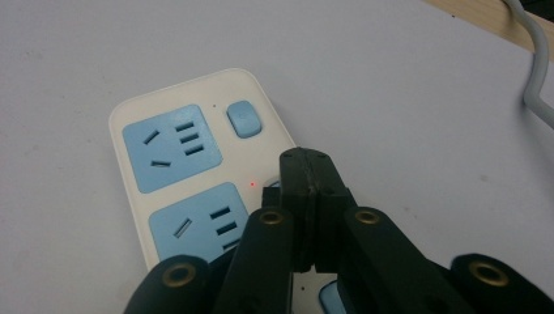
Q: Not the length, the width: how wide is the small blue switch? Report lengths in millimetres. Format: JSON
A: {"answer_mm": 12}
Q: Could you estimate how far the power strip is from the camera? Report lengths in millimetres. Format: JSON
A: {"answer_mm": 121}
